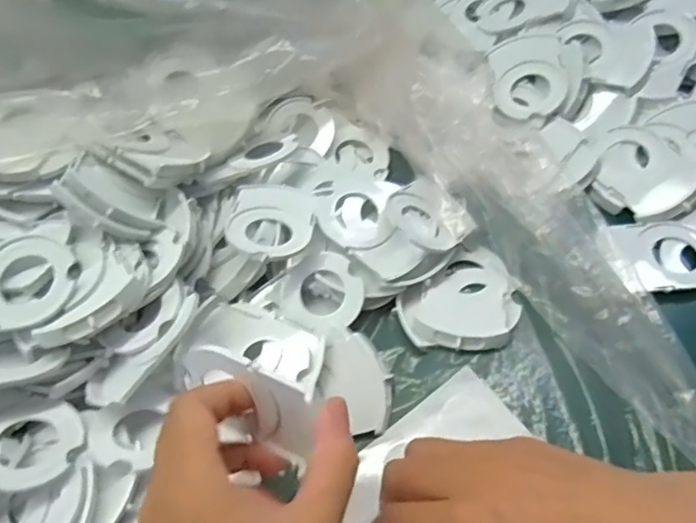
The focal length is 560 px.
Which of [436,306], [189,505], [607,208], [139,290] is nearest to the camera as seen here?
[189,505]

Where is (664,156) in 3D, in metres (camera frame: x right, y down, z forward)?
(0.227, -0.075, 0.401)

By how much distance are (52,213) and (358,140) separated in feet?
0.73

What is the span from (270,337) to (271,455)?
80 millimetres

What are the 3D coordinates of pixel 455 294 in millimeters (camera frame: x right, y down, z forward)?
(71, 22, 371)

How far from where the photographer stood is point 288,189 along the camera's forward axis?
1.294ft

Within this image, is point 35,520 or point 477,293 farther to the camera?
point 477,293

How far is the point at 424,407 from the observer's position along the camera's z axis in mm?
331

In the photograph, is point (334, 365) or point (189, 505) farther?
point (334, 365)

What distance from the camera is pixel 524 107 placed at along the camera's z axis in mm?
433

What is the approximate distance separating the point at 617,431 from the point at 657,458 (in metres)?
0.02

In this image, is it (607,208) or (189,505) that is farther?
(607,208)

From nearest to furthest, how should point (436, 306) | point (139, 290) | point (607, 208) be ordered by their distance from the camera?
1. point (139, 290)
2. point (436, 306)
3. point (607, 208)

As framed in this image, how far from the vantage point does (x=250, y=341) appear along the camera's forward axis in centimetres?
33.5

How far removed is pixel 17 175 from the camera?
1.082 feet

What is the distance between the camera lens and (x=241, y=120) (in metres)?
0.40

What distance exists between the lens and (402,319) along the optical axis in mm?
359

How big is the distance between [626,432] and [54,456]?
312 millimetres

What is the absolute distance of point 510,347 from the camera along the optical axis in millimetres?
354

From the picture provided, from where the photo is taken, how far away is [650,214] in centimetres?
38.6

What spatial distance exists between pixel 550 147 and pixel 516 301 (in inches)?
4.95

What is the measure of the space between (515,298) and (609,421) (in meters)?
0.09

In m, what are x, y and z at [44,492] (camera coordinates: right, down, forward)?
(-0.160, 0.122, 0.294)
